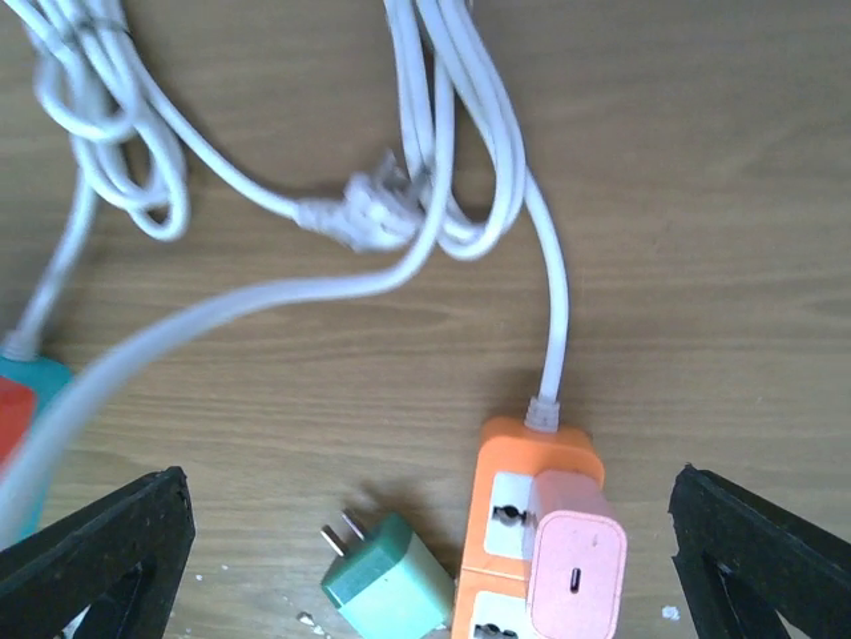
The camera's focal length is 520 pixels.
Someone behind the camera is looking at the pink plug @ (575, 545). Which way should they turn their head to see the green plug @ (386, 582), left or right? left
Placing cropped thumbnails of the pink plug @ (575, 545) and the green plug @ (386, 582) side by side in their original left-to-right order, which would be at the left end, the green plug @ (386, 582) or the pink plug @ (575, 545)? the green plug
